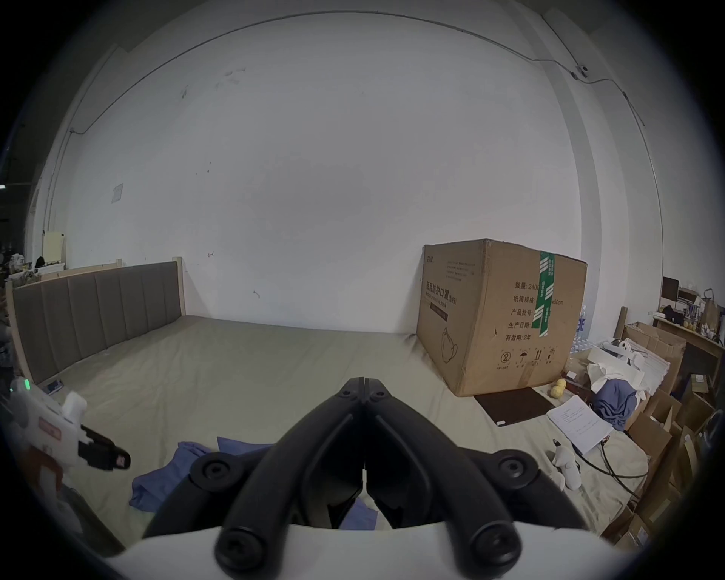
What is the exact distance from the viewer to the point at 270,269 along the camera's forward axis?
1.125 metres

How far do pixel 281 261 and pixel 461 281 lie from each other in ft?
2.972

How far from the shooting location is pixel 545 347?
0.566 m

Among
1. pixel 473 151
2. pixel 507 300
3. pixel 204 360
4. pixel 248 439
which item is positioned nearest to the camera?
pixel 248 439

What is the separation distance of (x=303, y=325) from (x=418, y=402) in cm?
80.8

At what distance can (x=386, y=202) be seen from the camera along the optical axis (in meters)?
1.081

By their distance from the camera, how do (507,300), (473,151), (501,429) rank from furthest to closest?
(473,151), (507,300), (501,429)

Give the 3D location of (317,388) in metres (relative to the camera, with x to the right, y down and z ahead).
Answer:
(-0.138, 0.304, 0.611)

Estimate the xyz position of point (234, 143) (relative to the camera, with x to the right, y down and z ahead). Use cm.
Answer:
(-80.0, -92.1, 98.2)

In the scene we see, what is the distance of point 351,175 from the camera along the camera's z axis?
1.051 m

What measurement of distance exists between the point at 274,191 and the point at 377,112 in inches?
30.07

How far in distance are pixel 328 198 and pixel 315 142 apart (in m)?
0.357

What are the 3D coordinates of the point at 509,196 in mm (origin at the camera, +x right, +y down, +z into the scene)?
(930, -592, 1070)

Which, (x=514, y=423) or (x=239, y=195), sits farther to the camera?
(x=239, y=195)

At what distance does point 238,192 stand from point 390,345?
1198mm

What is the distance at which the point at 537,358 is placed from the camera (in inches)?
22.51

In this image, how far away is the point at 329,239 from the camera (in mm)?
1109

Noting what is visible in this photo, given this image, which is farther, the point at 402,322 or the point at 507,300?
the point at 402,322

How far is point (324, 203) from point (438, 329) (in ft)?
2.770

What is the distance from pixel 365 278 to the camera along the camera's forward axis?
1149 millimetres

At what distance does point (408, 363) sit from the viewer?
0.816 m

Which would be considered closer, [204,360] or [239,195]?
[204,360]

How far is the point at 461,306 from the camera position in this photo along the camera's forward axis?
0.656 meters
